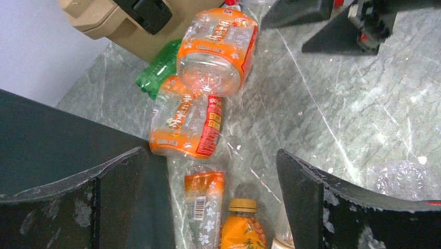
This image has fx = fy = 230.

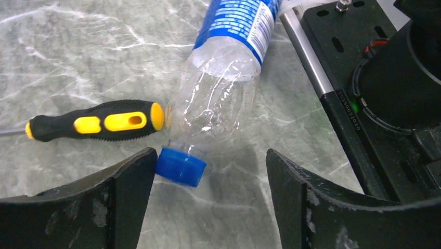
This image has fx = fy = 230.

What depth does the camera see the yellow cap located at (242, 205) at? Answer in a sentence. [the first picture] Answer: I'd estimate 31.3 cm.
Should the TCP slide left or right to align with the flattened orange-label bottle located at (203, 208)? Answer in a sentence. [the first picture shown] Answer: That's left.
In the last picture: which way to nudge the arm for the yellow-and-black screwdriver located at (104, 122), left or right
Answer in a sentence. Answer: I'd say left.
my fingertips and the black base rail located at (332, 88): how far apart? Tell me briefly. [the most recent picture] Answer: Around 11.5 cm to the black base rail located at (332, 88).
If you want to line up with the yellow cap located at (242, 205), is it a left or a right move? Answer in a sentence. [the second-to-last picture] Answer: Pretty sure it's right.
